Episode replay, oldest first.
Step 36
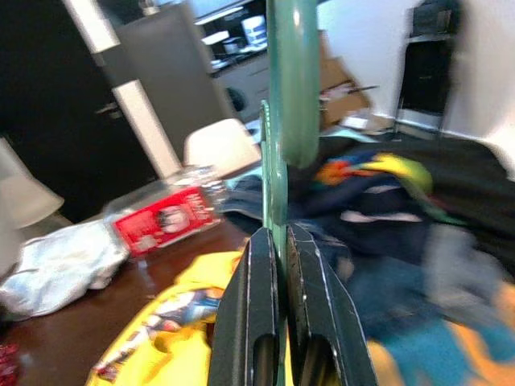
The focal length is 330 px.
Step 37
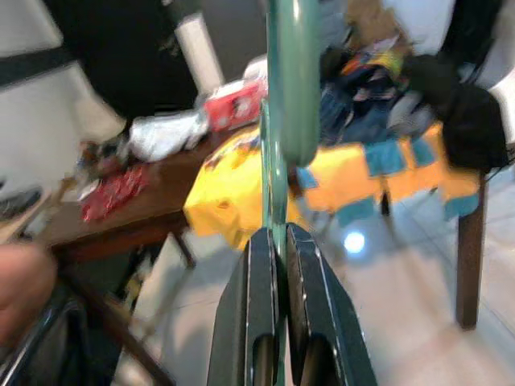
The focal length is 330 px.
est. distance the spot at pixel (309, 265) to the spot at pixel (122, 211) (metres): 0.802
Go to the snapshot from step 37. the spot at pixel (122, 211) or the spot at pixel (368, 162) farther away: spot at pixel (122, 211)
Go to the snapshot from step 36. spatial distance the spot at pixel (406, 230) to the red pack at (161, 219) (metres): 0.448
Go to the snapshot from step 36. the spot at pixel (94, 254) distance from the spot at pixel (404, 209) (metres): 0.601
